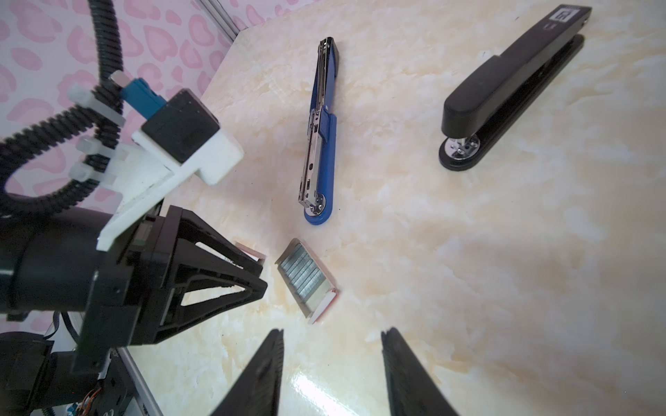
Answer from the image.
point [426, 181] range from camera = 23.2 cm
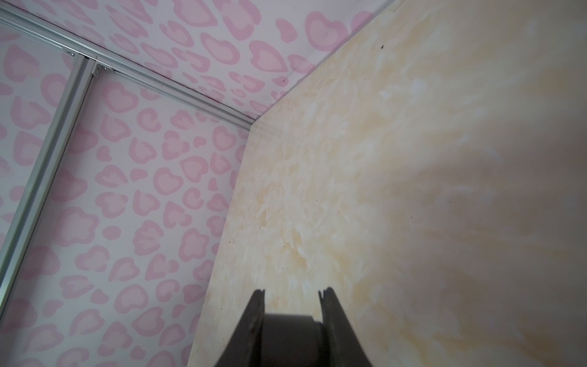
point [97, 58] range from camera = 47.2 cm
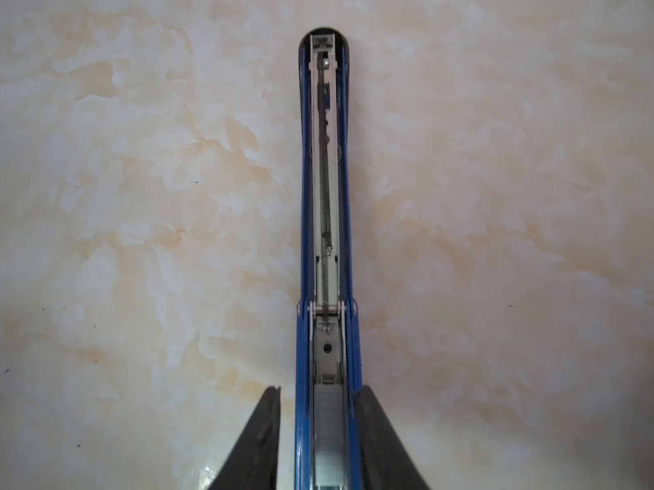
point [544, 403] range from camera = 13.9 cm
